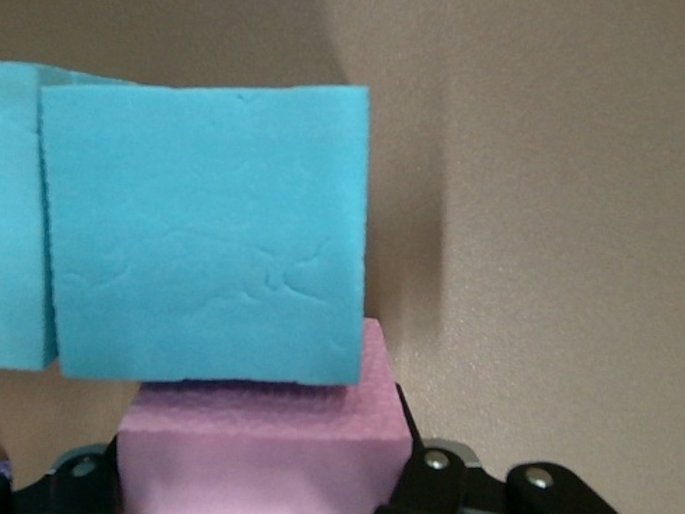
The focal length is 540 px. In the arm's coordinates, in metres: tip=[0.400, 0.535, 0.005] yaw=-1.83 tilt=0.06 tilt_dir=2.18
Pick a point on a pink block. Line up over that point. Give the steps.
Pink block: at (230, 461)
Going straight down, the gripper lands at: (274, 405)
Error right in the picture ≈ -0.004 m
Error up in the picture ≈ 0.018 m, after correcting for the viewing angle (in raw pixels, the point is below the landing spot)
Picture right, in the arm's axes = (cos(yaw), sin(yaw)) = (cos(-1.83), sin(-1.83)) = (-0.256, -0.967)
Picture up, in the arm's axes = (-sin(yaw), cos(yaw)) = (0.967, -0.256)
Move = error right × picture right + error up × picture up = -0.004 × (-0.256, -0.967) + 0.018 × (0.967, -0.256) = (0.018, -0.001) m
Target = tip + move = (0.400, 0.535) + (0.018, -0.001) = (0.418, 0.534) m
Distance to move = √(0.018² + (-0.001)²) = 0.018 m
Lined up before moving (within 0.02 m)? 0.018 < 0.02, so yes
